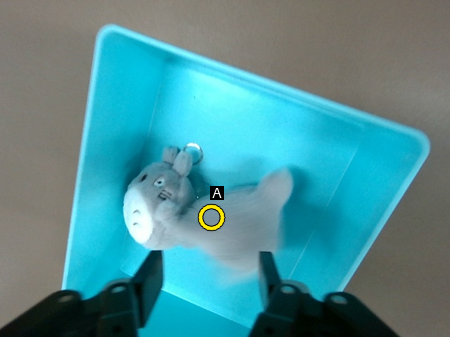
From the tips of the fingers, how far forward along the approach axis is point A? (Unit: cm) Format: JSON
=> {"value_cm": 11.4}
